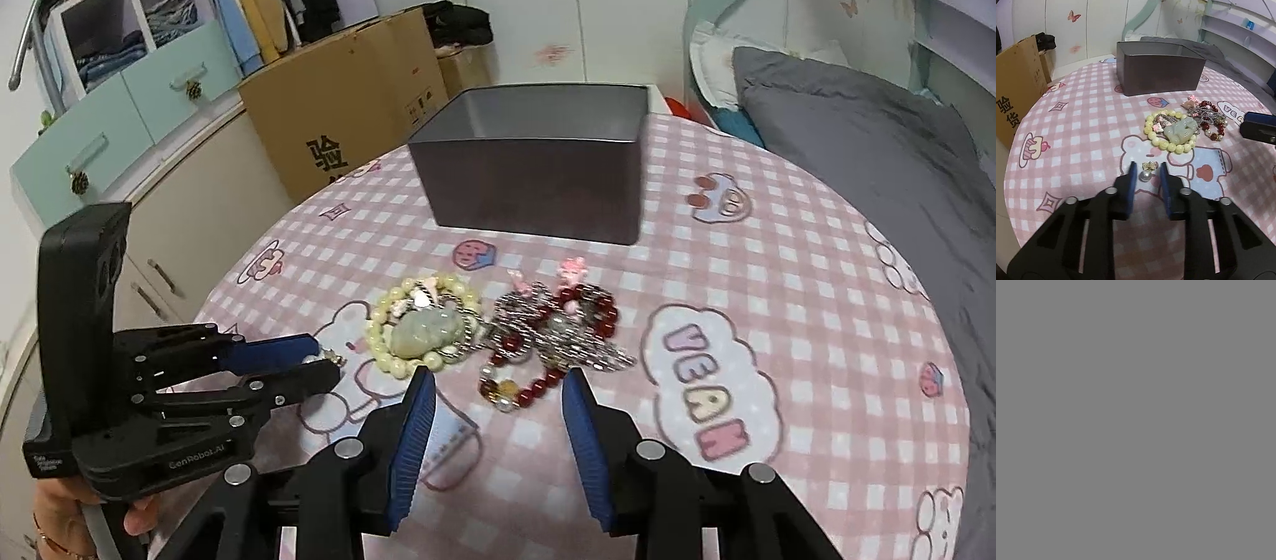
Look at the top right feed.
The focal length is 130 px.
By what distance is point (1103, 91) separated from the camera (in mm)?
205

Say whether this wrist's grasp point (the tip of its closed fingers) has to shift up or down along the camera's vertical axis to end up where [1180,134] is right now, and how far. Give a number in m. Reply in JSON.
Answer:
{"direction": "up", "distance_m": 0.034}

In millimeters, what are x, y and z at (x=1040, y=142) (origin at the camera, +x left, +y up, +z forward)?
(122, -6, 138)

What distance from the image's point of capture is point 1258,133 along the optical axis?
85mm

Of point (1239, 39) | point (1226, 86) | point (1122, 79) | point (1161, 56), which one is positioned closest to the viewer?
point (1161, 56)

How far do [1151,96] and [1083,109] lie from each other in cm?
10.6

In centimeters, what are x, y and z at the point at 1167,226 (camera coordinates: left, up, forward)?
(-2.5, -7.5, 9.4)

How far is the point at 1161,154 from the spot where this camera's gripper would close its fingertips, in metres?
0.020

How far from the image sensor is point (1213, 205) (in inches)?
2.55

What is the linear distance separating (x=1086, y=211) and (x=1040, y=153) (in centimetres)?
10.8

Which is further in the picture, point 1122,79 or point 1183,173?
point 1122,79

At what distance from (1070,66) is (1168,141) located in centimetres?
123.9

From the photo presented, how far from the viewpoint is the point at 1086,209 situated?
0.068 m

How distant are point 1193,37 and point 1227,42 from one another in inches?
19.47

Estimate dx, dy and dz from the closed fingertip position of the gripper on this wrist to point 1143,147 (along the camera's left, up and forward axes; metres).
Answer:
(0.004, 0.019, 0.012)

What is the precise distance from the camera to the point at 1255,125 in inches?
3.44

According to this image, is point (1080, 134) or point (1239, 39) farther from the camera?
point (1239, 39)

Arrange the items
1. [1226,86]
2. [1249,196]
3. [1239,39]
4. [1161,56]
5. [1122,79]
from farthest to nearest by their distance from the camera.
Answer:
[1239,39], [1226,86], [1122,79], [1161,56], [1249,196]

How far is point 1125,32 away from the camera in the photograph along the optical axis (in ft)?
3.310

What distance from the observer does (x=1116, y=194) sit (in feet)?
0.256

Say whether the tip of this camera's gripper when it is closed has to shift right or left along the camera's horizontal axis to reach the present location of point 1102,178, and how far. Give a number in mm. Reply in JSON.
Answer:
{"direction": "left", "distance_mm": 45}

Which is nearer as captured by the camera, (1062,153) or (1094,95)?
(1062,153)

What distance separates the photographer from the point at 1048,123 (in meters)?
0.158

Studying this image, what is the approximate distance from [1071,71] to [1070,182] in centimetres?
110.5

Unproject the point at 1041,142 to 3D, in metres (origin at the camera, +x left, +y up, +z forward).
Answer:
(0.121, -0.005, 0.139)

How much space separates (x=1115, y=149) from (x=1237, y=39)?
178.7cm

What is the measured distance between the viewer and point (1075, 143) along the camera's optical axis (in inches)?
5.59
